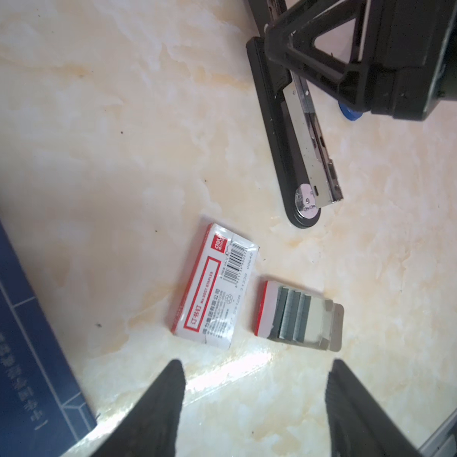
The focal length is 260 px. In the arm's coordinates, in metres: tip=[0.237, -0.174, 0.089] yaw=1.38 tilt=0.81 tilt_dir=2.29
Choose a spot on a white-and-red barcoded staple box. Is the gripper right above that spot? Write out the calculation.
White-and-red barcoded staple box: pixel (215, 285)
Spot straight below the gripper: (188, 334)
Gap right in the image ≈ 0.016 m
Gap up in the image ≈ 0.027 m
Image right, in the arm's axes = (cos(yaw), sin(yaw)) = (cos(1.38), sin(1.38)) = (0.190, 0.982)
Image up, in the arm's axes = (-sin(yaw), cos(yaw)) = (-0.982, 0.190)
Move = gap right · image right + gap up · image up = 0.016 · (0.190, 0.982) + 0.027 · (-0.982, 0.190) = (-0.023, 0.021) m
Target = tip + move = (0.237, -0.174) + (-0.023, 0.021) = (0.214, -0.153) m
Distance to move = √((-0.023)² + 0.021²) = 0.031 m
Lined up (within 0.02 m)? 0.031 ≥ 0.02, so no
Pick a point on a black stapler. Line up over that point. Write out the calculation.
Black stapler: pixel (310, 158)
Spot straight below the gripper: (188, 334)
Gap right in the image ≈ 0.085 m
Gap up in the image ≈ 0.114 m
Image right, in the arm's axes = (cos(yaw), sin(yaw)) = (cos(1.38), sin(1.38)) = (0.190, 0.982)
Image up, in the arm's axes = (-sin(yaw), cos(yaw)) = (-0.982, 0.190)
Move = gap right · image right + gap up · image up = 0.085 · (0.190, 0.982) + 0.114 · (-0.982, 0.190) = (-0.096, 0.105) m
Target = tip + move = (0.237, -0.174) + (-0.096, 0.105) = (0.141, -0.069) m
Distance to move = √((-0.096)² + 0.105²) = 0.142 m
Lined up before the move (within 0.02 m)? 0.142 ≥ 0.02, so no
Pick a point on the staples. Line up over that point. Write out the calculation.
Staples: pixel (290, 314)
Spot straight below the gripper: (188, 334)
Gap right in the image ≈ 0.080 m
Gap up in the image ≈ 0.002 m
Image right, in the arm's axes = (cos(yaw), sin(yaw)) = (cos(1.38), sin(1.38)) = (0.190, 0.982)
Image up, in the arm's axes = (-sin(yaw), cos(yaw)) = (-0.982, 0.190)
Move = gap right · image right + gap up · image up = 0.080 · (0.190, 0.982) + 0.002 · (-0.982, 0.190) = (0.013, 0.079) m
Target = tip + move = (0.237, -0.174) + (0.013, 0.079) = (0.250, -0.095) m
Distance to move = √(0.013² + 0.079²) = 0.080 m
Lined up before the move (within 0.02 m)? 0.080 ≥ 0.02, so no
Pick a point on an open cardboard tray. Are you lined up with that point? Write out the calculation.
Open cardboard tray: pixel (330, 328)
Spot straight below the gripper: (188, 334)
Gap right in the image ≈ 0.126 m
Gap up in the image ≈ -0.013 m, ignoring height (the point only appears above the landing spot because of the viewpoint)
Image right, in the arm's axes = (cos(yaw), sin(yaw)) = (cos(1.38), sin(1.38)) = (0.190, 0.982)
Image up, in the arm's axes = (-sin(yaw), cos(yaw)) = (-0.982, 0.190)
Move = gap right · image right + gap up · image up = 0.126 · (0.190, 0.982) + (-0.013) · (-0.982, 0.190) = (0.037, 0.121) m
Target = tip + move = (0.237, -0.174) + (0.037, 0.121) = (0.274, -0.053) m
Distance to move = √(0.037² + 0.121²) = 0.127 m
Lined up (within 0.02 m)? 0.127 ≥ 0.02, so no
